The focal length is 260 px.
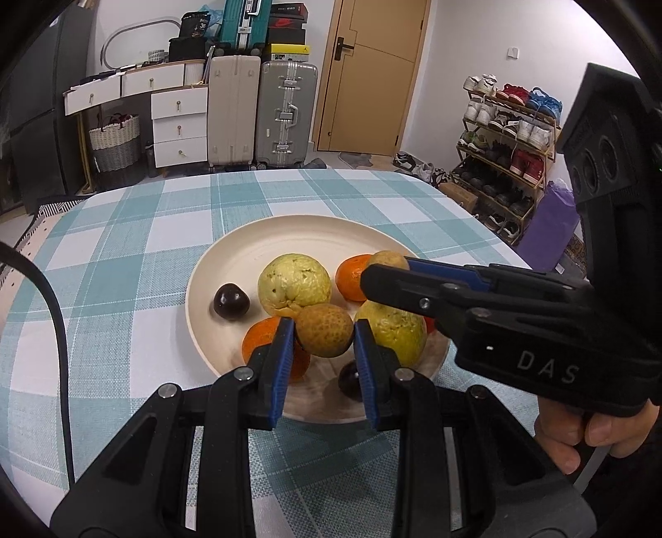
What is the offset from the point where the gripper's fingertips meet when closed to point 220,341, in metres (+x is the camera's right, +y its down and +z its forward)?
(-0.069, 0.021, 0.025)

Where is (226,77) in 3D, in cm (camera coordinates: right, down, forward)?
(-55.1, -103.1, 109.3)

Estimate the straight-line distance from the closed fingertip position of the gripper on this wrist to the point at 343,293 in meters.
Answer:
0.070

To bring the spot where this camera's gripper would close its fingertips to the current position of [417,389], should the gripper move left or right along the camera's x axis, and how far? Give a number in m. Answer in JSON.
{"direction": "right", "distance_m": 0.031}

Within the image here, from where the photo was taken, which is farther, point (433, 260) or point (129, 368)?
point (433, 260)

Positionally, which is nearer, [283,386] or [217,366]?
[283,386]

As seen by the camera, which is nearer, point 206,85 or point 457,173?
point 206,85

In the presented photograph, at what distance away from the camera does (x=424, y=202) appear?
16.18 inches

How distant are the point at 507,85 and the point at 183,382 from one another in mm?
1960

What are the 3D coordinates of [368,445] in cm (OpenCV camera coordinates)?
(2.6, 11.1, 12.0)

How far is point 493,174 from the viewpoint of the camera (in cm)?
140.6

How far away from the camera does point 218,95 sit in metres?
1.150

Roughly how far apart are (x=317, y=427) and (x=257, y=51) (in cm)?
170.0

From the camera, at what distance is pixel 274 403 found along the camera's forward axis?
7.2cm

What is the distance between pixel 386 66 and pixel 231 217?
2362mm

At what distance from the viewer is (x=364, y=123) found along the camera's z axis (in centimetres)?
212.3

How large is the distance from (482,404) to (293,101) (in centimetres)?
162.8

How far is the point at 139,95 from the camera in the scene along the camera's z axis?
106.1 centimetres

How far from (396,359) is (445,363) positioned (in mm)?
112

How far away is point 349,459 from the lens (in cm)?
11.3

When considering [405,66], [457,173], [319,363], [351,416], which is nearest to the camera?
[351,416]

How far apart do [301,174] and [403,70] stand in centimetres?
231.6

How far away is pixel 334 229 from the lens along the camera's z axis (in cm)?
25.7

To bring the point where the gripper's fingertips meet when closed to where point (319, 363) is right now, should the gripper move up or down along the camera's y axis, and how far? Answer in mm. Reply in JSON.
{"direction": "down", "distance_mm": 34}

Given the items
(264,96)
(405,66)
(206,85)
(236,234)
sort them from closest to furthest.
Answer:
(236,234) → (206,85) → (264,96) → (405,66)

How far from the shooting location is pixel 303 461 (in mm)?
109

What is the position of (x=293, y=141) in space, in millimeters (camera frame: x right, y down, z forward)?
(-193, -748, 1498)
